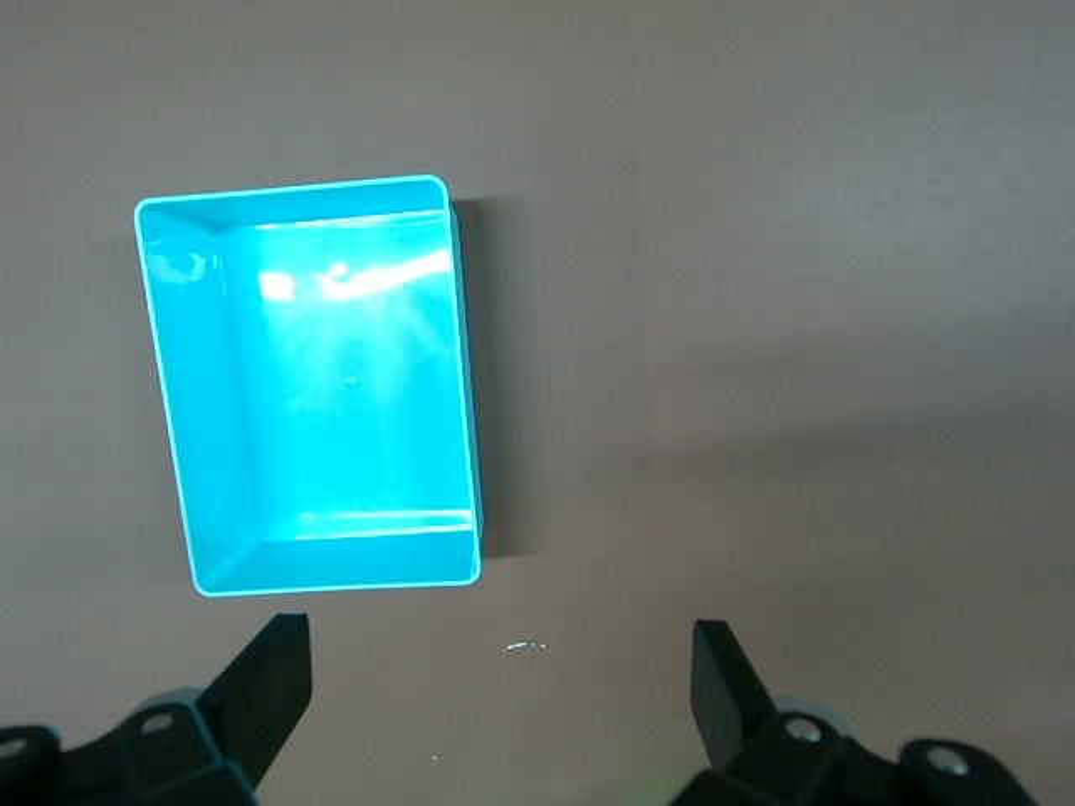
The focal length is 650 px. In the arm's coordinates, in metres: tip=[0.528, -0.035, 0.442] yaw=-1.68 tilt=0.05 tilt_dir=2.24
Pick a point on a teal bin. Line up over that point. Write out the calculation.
Teal bin: pixel (466, 418)
Where the gripper would land: (547, 419)
Offset right in the image ≈ -0.065 m
Offset up in the image ≈ 0.012 m
Image right, in the arm's axes = (cos(yaw), sin(yaw)) = (cos(-1.68), sin(-1.68)) = (-0.109, -0.994)
Image up, in the arm's axes = (-sin(yaw), cos(yaw)) = (0.994, -0.109)
Move = offset right × image right + offset up × image up = -0.065 × (-0.109, -0.994) + 0.012 × (0.994, -0.109) = (0.019, 0.063) m
New position = tip + move = (0.528, -0.035) + (0.019, 0.063) = (0.547, 0.028) m
Distance to move = √(0.019² + 0.063²) = 0.066 m
Lined up before the move (within 0.02 m)? 0.066 ≥ 0.02, so no
